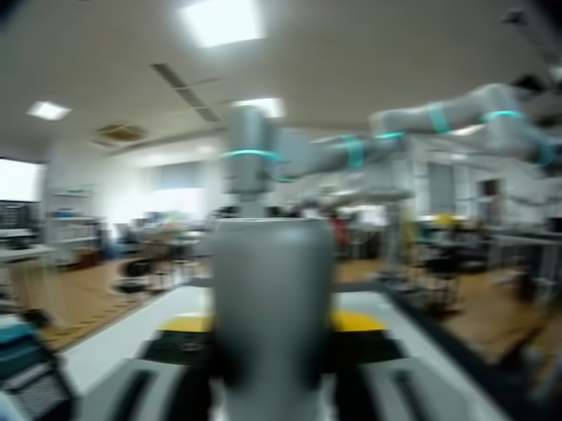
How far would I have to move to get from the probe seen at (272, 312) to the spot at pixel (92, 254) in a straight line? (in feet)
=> The distance is about 15.7 ft.
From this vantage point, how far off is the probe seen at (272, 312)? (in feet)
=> Close to 0.2 ft.
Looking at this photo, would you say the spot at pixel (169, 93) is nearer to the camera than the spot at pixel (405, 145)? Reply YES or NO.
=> NO
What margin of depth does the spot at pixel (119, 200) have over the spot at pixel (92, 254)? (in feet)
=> by 4.7 ft
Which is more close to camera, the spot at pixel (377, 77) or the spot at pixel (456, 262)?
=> Pretty sure it's the spot at pixel (456, 262).
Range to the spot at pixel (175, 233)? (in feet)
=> I'd say 6.7 ft.
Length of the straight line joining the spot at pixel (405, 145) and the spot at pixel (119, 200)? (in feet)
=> Approximately 19.4 ft.
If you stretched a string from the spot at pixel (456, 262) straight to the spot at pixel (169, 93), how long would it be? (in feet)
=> Looks like 13.2 ft.
